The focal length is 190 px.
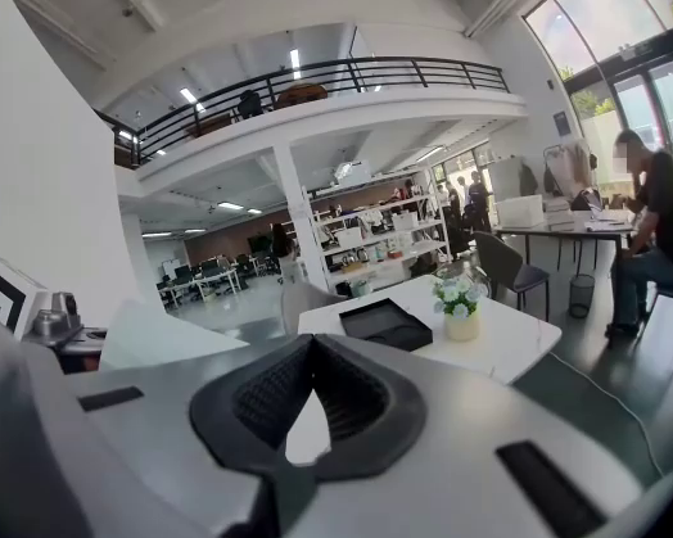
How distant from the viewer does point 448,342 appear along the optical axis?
0.519 meters

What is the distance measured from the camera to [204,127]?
2120mm

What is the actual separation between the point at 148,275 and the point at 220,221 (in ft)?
8.877

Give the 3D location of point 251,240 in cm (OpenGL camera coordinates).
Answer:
(-262.2, 83.5, -554.0)

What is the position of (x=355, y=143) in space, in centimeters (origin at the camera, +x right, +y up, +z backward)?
(44.0, 257.6, -350.0)

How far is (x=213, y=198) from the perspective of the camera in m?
4.129

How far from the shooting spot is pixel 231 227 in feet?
17.854

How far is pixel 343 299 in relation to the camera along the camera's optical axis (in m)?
1.332

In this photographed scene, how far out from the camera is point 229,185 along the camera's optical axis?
12.122 ft

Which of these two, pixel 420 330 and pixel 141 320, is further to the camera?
pixel 141 320

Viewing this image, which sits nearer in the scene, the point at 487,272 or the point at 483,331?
the point at 483,331

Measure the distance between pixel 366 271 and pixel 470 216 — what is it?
114.93 inches

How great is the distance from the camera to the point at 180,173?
6.840ft

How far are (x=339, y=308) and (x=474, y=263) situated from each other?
2924 millimetres

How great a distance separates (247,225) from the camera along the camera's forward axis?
5.484 meters

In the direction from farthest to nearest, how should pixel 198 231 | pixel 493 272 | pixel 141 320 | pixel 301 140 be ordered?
pixel 198 231 → pixel 301 140 → pixel 493 272 → pixel 141 320

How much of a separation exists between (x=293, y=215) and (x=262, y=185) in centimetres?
267.3

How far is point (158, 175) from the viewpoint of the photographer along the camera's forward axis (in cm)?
202.6

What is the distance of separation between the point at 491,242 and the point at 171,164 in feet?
12.642

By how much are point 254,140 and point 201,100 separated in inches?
57.19

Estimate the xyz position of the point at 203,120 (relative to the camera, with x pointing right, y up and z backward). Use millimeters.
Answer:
(-2106, 2355, -2109)

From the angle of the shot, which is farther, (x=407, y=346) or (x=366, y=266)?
(x=366, y=266)

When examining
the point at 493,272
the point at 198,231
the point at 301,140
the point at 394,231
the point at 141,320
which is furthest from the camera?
the point at 198,231
